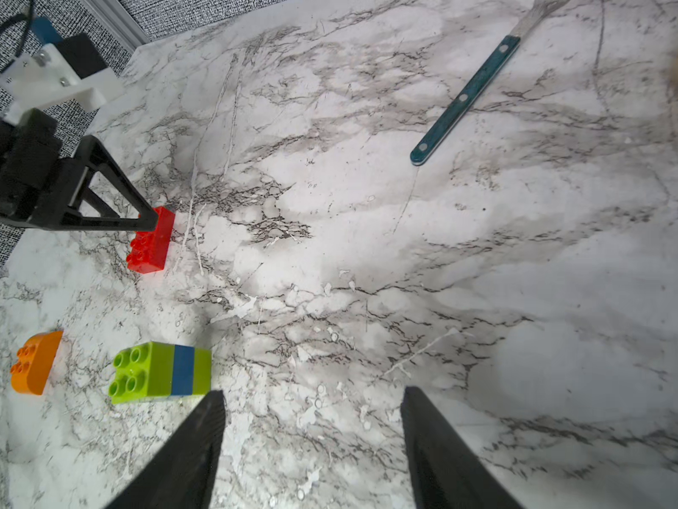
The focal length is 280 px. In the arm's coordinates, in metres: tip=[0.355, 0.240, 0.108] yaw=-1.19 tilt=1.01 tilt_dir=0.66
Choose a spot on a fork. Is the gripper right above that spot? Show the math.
Fork: at (443, 122)
Where the gripper would land: (376, 408)
Offset right in the picture ≈ 0.074 m
Offset up in the picture ≈ 0.182 m
Picture right, in the arm's axes = (cos(yaw), sin(yaw)) = (cos(-1.19), sin(-1.19)) = (0.372, -0.928)
Picture up, in the arm's axes = (-sin(yaw), cos(yaw)) = (0.928, 0.372)
Move = offset right · picture right + offset up · picture up = 0.074 · (0.372, -0.928) + 0.182 · (0.928, 0.372) = (0.196, -0.001) m
Target = tip + move = (0.355, 0.240) + (0.196, -0.001) = (0.551, 0.239) m
Length of the move = √(0.196² + (-0.001)²) = 0.196 m
Lined up (within 0.02 m)? 0.196 ≥ 0.02, so no
